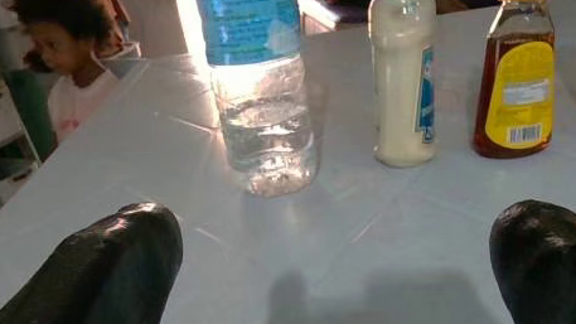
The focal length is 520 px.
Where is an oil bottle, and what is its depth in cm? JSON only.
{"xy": [517, 95], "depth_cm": 33.7}
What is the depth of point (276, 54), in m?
0.32
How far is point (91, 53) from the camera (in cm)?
119.2
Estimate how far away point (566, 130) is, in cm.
39.1
